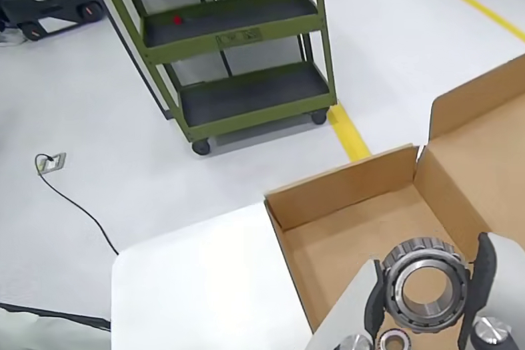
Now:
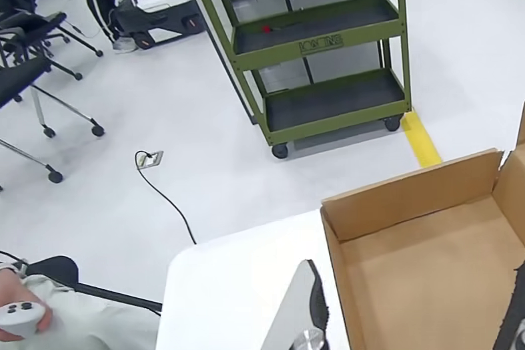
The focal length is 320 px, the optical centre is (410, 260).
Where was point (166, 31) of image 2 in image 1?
[59, 20]
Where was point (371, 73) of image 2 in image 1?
[293, 66]
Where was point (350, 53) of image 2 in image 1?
[270, 47]
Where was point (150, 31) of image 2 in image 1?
[40, 21]
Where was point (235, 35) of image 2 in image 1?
[144, 26]
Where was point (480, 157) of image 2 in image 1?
[401, 151]
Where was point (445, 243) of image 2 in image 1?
[377, 225]
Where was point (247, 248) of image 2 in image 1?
[191, 243]
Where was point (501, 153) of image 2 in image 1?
[417, 147]
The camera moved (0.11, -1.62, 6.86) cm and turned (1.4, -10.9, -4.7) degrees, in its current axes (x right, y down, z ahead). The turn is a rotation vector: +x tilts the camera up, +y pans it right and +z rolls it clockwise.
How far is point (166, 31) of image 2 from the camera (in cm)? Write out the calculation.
In image 1: (59, 20)
Lens distortion: too large to triangulate
Depth ≈ 233.9 cm
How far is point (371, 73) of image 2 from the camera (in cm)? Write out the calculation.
In image 1: (293, 66)
Lens distortion: small
Without the rotation = (293, 66) rotated by (-1.4, 10.9, 4.7) degrees = (374, 79)
Parallax in y = 79 - 73 = 6 px, too small to triangulate
Depth ≈ 149.4 cm
